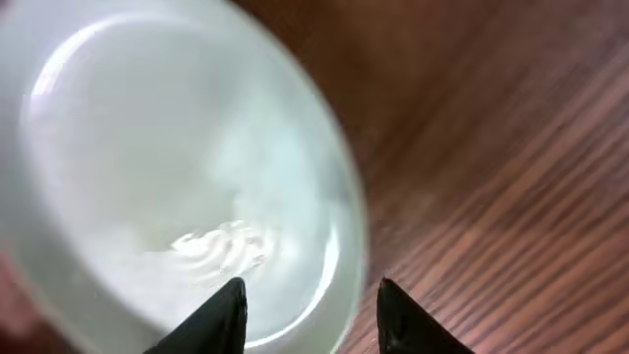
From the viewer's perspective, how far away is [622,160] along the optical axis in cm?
9.3

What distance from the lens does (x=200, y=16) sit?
0.381 feet

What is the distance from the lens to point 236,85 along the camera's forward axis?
0.120 metres

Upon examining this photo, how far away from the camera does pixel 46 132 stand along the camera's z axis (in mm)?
146

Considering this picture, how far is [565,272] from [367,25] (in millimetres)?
105

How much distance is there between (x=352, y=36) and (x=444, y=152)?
0.049 metres

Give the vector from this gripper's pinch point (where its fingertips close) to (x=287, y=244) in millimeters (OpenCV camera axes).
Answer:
(-9, -7, 33)

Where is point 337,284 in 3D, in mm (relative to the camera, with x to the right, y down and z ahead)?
(10, 43, 127)

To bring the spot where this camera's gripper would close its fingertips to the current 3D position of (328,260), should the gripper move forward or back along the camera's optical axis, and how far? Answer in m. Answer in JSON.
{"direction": "forward", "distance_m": 0.030}

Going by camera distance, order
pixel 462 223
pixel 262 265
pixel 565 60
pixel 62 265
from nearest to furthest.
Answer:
pixel 565 60 < pixel 462 223 < pixel 262 265 < pixel 62 265

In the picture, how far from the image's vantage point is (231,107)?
120mm

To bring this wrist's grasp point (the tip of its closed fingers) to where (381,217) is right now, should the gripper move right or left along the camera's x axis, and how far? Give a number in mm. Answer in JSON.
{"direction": "right", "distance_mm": 26}

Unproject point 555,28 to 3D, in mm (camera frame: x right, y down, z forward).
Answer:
(69, -42, 89)

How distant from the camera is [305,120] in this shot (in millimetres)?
116

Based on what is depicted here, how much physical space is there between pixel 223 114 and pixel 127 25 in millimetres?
54

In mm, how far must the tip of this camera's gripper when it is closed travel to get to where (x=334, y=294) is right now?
38

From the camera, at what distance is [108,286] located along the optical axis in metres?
0.167

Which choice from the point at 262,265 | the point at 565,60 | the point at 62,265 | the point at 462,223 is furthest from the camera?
the point at 62,265

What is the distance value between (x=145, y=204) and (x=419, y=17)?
13.3cm

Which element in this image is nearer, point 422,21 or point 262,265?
point 422,21

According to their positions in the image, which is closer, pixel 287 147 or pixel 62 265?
pixel 287 147

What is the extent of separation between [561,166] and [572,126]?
0.012m

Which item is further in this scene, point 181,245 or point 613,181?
point 181,245

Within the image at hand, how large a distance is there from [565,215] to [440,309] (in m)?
0.054

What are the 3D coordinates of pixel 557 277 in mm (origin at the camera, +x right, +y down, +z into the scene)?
(83, 35, 107)

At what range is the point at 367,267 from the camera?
12.3cm

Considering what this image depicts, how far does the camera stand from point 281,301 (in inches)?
5.36
